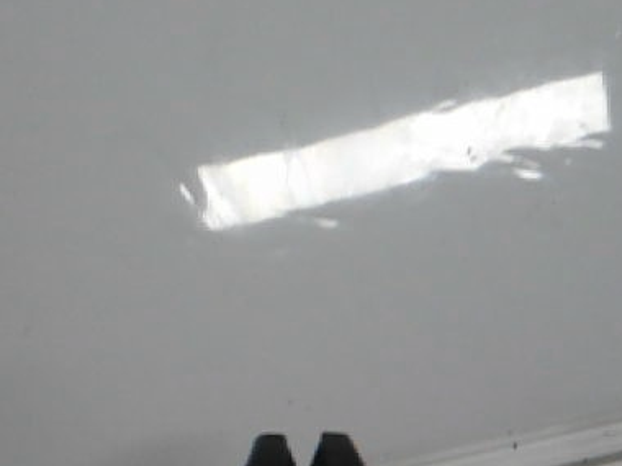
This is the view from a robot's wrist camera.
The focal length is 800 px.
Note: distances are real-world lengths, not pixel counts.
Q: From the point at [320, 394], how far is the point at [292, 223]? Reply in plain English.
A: A string stretched from the point at [320, 394] to the point at [292, 223] would measure 4.1 cm.
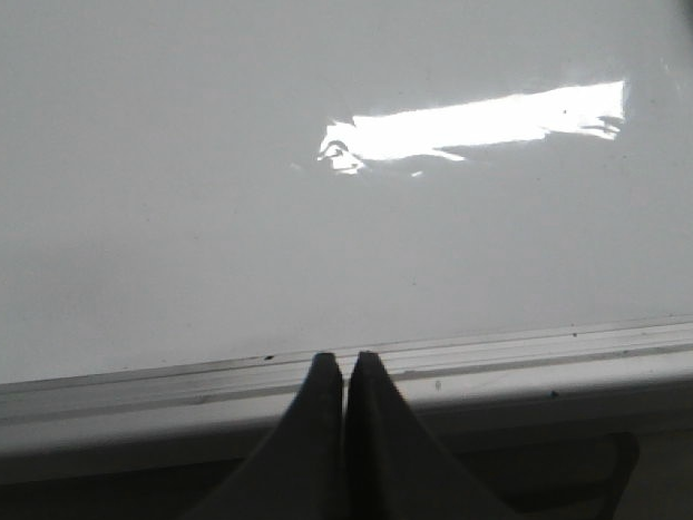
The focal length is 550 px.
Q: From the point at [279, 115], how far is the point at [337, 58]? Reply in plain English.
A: A string stretched from the point at [279, 115] to the point at [337, 58] would measure 2.9 cm.
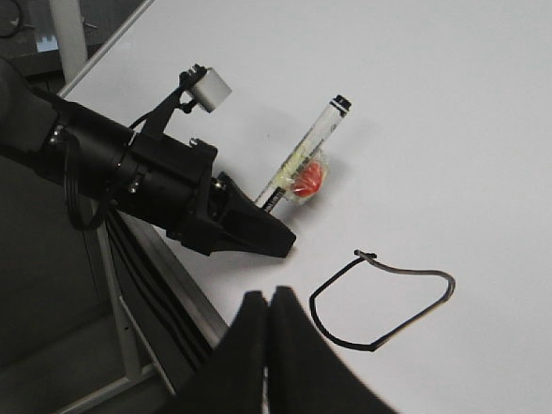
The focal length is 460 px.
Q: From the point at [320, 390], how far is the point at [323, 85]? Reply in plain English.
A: A string stretched from the point at [320, 390] to the point at [323, 85] would measure 38.5 cm.
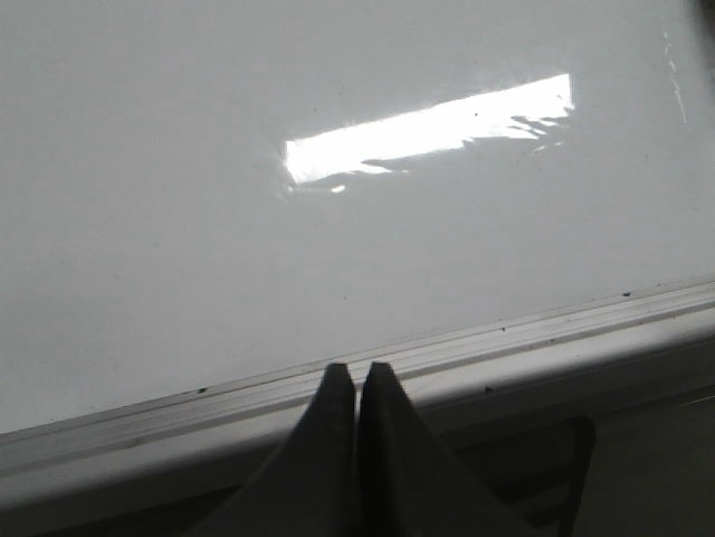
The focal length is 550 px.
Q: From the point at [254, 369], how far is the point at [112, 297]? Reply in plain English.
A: A string stretched from the point at [254, 369] to the point at [112, 297] would measure 4.8 cm.
